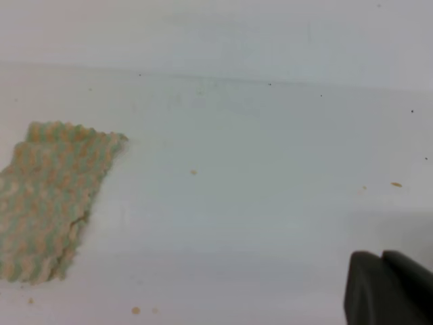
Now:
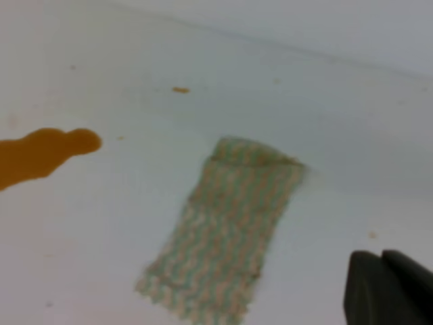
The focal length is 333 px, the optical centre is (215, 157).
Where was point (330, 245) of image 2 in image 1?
[298, 140]
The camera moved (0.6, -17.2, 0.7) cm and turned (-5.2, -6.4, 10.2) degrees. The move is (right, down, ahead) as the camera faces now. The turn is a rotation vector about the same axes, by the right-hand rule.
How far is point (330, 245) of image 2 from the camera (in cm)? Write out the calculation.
Same point in image 1: (298, 140)
Lens distortion: small
With the camera's turn undone = (298, 140) rotated by (5.2, 6.4, -10.2) degrees = (332, 90)
Disparity in y = 90 - 245 = -155 px
Pixels from centre = 90 - 157 = -67 px
Depth = (focal length * move down - pixels from centre * move ahead) / disparity = (333 * (-17.2) - (-67) * 0.7) / (-155) = (-5727.6 - (-46.9)) / (-155) = -5680.7 / (-155) = 36.6 cm
